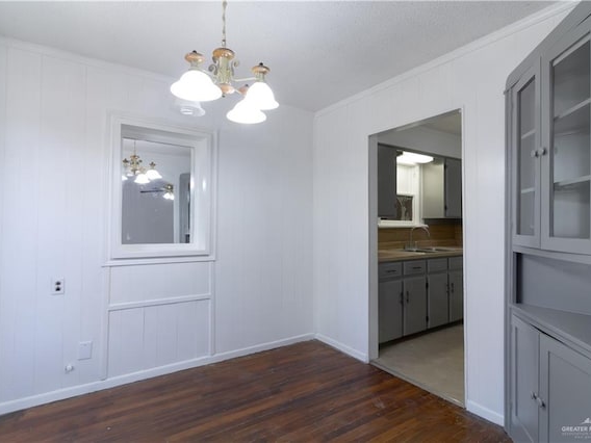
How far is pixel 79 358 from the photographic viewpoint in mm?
2540

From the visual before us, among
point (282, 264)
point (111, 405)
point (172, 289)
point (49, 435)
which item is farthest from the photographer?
point (282, 264)

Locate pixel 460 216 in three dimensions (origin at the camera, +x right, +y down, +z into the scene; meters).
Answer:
(2.48, -0.07, 5.05)

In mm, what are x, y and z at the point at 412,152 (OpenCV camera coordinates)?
(1472, -871, 4214)

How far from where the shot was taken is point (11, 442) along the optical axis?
1975 mm

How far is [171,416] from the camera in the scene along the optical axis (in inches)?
90.0

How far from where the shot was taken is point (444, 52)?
99.8 inches

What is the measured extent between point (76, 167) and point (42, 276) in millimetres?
852

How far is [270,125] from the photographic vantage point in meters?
3.56

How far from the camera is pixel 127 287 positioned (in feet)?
9.05

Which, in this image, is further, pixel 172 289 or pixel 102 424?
pixel 172 289

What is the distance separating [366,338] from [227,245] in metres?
1.64

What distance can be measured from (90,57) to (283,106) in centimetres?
183

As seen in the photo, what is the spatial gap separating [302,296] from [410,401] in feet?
5.22

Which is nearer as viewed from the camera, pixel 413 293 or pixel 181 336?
pixel 181 336

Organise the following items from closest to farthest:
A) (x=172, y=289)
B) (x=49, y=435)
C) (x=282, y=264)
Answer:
(x=49, y=435) → (x=172, y=289) → (x=282, y=264)

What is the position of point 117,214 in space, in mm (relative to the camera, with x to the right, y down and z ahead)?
(-1478, -55, 2709)

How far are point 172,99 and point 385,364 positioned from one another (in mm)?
3171

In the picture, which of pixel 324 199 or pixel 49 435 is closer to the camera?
pixel 49 435

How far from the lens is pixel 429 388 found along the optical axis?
271 centimetres

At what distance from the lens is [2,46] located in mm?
2288

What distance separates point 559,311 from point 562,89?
1144 millimetres

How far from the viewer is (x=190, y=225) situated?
10.7ft
